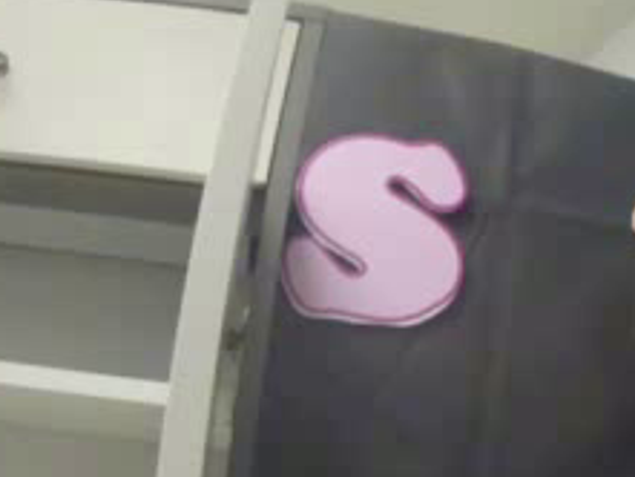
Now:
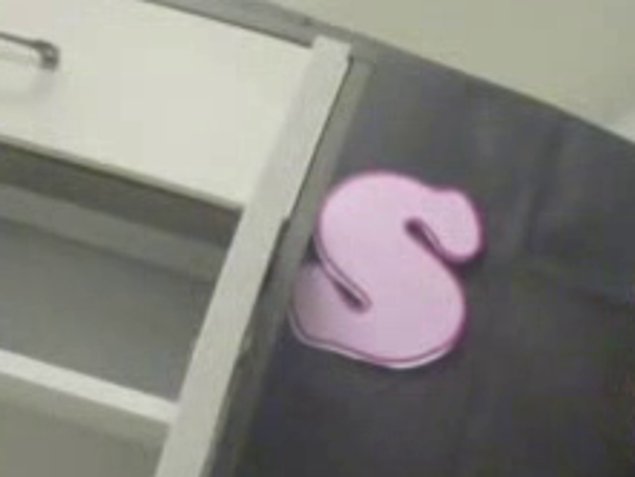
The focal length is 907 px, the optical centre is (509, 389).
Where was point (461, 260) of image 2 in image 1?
[449, 210]
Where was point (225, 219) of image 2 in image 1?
[190, 194]
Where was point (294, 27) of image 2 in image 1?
[234, 0]
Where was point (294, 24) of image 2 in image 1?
out of view
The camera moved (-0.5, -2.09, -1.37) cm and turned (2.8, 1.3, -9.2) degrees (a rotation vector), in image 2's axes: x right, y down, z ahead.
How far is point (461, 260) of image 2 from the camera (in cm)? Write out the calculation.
Match in image 1: (449, 210)
Lens distortion: too large to triangulate
Depth by eye ≈ 96.3 cm
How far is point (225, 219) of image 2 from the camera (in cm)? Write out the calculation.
Match in image 1: (190, 194)
Lens distortion: too large to triangulate
Depth by eye ≈ 60.0 cm
